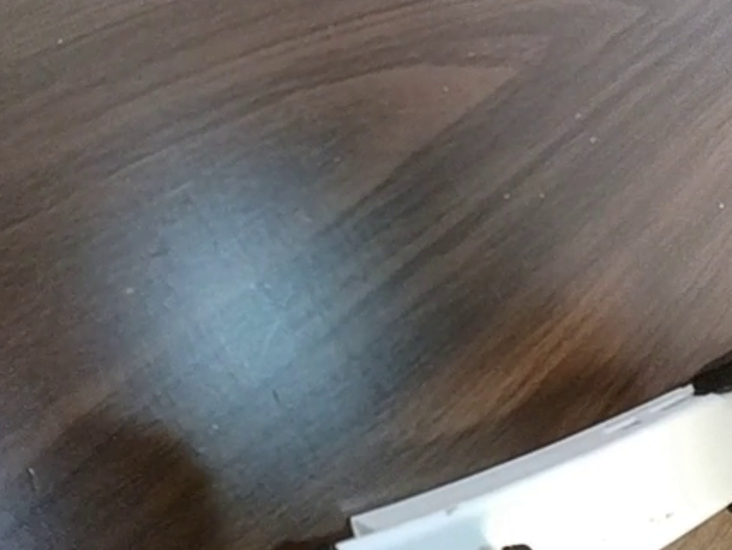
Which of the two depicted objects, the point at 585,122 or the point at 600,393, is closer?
the point at 600,393

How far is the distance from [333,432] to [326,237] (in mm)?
42

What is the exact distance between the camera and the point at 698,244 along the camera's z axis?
165 mm

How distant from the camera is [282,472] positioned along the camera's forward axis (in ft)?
0.368

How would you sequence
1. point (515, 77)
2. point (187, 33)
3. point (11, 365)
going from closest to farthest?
point (11, 365) < point (187, 33) < point (515, 77)

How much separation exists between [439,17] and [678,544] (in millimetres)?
167

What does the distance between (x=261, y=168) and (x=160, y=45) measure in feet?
0.134

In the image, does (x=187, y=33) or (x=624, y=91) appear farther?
(x=624, y=91)

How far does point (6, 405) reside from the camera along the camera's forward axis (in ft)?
0.322

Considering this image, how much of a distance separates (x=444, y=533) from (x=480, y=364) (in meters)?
0.046

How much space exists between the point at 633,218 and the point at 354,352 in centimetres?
9.5

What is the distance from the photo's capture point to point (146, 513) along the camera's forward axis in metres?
0.102

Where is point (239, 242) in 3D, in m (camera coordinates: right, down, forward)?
(-0.027, -0.007, 0.121)

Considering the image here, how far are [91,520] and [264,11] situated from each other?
0.407 feet

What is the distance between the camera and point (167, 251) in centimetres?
11.6

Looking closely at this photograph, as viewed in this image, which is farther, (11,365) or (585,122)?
(585,122)

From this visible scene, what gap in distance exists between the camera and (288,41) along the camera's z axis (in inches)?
5.36

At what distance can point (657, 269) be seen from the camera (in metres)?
0.156

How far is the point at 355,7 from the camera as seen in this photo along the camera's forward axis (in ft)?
0.475

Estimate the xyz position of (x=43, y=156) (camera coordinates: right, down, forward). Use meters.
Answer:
(-0.071, -0.025, 0.112)

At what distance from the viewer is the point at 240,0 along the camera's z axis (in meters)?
0.135

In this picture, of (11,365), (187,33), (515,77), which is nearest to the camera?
(11,365)

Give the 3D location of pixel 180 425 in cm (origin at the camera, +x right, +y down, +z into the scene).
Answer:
(-3.7, 3.0, 10.8)
